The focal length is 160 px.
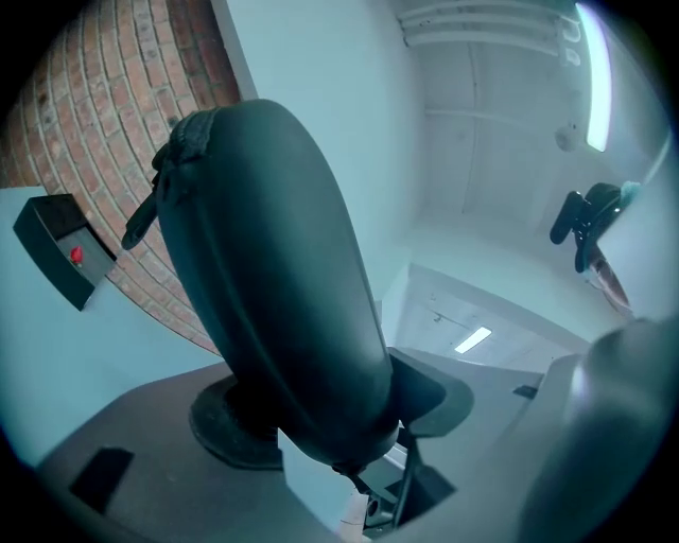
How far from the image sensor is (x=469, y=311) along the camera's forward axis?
1.953m

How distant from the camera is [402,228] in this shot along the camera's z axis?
147.3 centimetres

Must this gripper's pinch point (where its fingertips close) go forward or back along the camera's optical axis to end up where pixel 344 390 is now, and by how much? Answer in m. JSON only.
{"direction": "back", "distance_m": 0.039}

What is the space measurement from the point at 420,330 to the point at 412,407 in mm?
3633

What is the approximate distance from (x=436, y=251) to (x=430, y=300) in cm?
145.6

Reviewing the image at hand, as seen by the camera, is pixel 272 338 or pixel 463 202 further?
pixel 463 202

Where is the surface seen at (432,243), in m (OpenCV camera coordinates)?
(0.889, -0.261, 1.357)

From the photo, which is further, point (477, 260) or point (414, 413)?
point (477, 260)

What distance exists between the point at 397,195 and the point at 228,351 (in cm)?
139.1

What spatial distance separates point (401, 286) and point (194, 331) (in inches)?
55.24

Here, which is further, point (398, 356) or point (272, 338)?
point (398, 356)

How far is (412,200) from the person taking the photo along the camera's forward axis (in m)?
1.439

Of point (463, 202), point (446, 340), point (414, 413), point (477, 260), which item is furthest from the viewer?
point (446, 340)

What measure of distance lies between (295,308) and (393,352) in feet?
0.246

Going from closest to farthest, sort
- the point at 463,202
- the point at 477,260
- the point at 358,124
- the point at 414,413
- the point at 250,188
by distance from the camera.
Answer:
1. the point at 250,188
2. the point at 414,413
3. the point at 358,124
4. the point at 477,260
5. the point at 463,202

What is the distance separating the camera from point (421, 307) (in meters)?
2.626

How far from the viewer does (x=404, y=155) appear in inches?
41.77

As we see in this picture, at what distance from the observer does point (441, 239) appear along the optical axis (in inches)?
53.49

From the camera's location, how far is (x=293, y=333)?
0.061 m

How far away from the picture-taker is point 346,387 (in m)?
0.072

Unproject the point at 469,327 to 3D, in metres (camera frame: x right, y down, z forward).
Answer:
(2.165, 0.919, 2.105)

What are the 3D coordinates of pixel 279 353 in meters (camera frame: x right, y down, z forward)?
(-0.024, 0.034, 0.060)

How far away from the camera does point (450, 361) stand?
0.071 m

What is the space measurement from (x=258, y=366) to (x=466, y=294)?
1.445 m

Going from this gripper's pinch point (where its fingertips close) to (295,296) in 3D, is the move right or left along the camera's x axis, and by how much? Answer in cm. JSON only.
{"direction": "left", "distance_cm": 2.4}

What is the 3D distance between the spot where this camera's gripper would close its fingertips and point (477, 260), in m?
1.527

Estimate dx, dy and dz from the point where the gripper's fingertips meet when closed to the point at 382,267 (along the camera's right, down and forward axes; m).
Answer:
(0.336, -0.079, 1.079)
